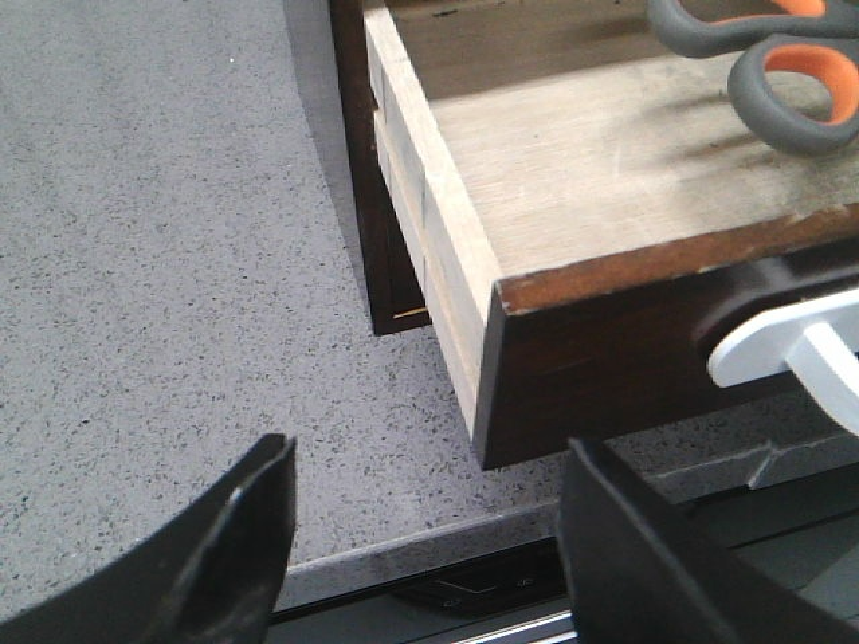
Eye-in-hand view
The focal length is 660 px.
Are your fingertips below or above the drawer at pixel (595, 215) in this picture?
In the picture, the fingertips are below the drawer at pixel (595, 215).

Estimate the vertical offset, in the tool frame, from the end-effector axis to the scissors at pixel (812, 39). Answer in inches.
You'd move 2.9 inches up.

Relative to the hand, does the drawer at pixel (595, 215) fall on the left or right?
The drawer at pixel (595, 215)? right.

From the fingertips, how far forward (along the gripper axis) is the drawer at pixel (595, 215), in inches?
Looks like 5.8 inches.

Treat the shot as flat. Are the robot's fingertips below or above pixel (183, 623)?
The robot's fingertips appear above pixel (183, 623) in the shot.

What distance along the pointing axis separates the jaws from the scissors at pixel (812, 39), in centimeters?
The scissors at pixel (812, 39): 13.3 centimeters.

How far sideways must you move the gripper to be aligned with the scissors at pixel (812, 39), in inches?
5.0 inches right.

